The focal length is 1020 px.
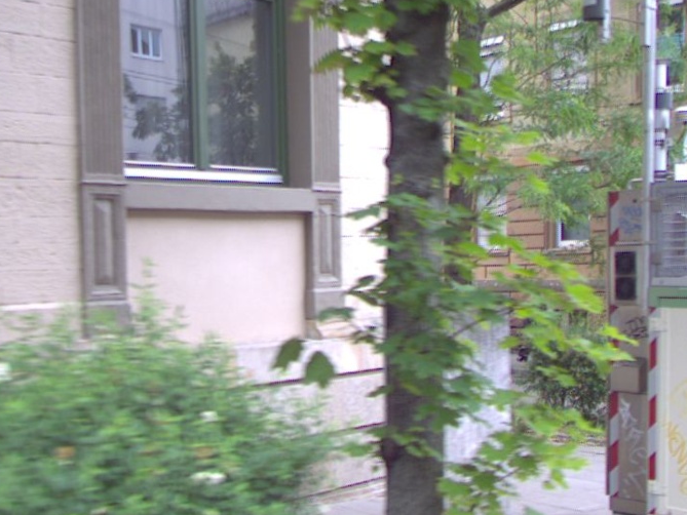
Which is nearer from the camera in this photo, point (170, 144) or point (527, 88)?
point (527, 88)

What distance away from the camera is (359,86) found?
127 inches

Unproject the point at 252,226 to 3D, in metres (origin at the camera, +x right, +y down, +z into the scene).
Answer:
(-0.61, -0.20, 6.69)

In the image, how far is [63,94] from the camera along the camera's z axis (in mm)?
5613

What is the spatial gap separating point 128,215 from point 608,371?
138 inches

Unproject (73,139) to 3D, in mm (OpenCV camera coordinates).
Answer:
(-1518, -646, 5644)

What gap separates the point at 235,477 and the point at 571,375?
348 centimetres

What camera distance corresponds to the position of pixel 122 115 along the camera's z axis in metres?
5.86

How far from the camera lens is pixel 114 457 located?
564cm

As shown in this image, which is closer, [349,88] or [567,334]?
[567,334]

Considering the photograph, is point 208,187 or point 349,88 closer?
point 349,88

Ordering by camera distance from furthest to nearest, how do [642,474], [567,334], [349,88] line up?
[642,474]
[349,88]
[567,334]

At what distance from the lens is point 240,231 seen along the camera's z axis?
6647 millimetres

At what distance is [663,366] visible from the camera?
5460 mm

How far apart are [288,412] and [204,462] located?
3627 millimetres

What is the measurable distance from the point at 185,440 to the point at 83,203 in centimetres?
151

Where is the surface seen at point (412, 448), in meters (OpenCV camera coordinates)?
(0.29, 0.81, 4.47)

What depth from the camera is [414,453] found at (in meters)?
4.43

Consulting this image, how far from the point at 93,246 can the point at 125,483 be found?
132 centimetres

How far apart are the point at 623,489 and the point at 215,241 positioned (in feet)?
9.15

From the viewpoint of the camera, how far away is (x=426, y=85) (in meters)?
3.39

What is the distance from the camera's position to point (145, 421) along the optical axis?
5.86 m

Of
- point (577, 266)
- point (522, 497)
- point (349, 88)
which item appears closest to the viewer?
point (577, 266)
